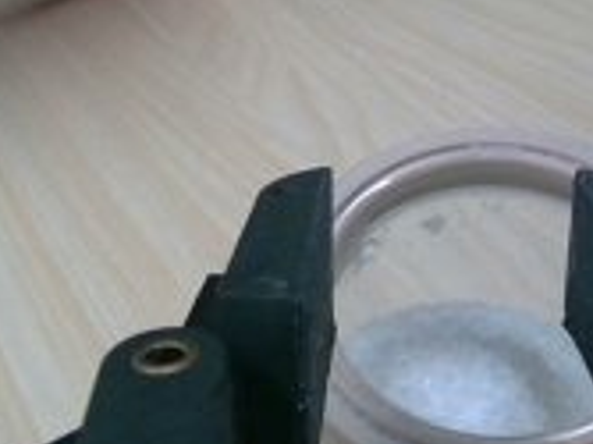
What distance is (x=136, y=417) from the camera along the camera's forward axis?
64 mm

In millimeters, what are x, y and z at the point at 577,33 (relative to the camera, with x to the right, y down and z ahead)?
(124, -83, 325)

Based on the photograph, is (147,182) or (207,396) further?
(147,182)

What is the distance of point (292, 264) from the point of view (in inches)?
3.11

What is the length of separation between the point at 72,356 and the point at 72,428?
0.084ft

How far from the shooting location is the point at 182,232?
286 mm

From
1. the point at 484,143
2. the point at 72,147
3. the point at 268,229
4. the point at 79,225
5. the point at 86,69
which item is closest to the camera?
the point at 268,229

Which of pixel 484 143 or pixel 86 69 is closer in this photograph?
pixel 484 143

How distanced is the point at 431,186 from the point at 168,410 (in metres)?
0.11

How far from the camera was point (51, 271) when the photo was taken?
284 mm

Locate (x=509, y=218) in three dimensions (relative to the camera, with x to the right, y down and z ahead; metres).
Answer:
(0.046, -0.001, 0.163)

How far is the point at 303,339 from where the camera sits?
74 mm

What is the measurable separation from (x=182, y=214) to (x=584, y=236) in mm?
213

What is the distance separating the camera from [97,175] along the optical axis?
314 millimetres

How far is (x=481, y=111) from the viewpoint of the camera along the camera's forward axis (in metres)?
0.30

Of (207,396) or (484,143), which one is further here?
(484,143)

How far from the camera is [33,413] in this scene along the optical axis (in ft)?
0.81

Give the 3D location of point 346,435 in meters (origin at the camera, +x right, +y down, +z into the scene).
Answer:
(0.008, 0.034, 0.124)

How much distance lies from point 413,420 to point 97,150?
0.762ft

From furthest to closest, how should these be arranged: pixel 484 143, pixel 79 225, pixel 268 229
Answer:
pixel 79 225
pixel 484 143
pixel 268 229

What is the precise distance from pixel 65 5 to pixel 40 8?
0.01 meters

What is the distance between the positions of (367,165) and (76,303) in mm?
149

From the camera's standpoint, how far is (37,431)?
24.2 centimetres
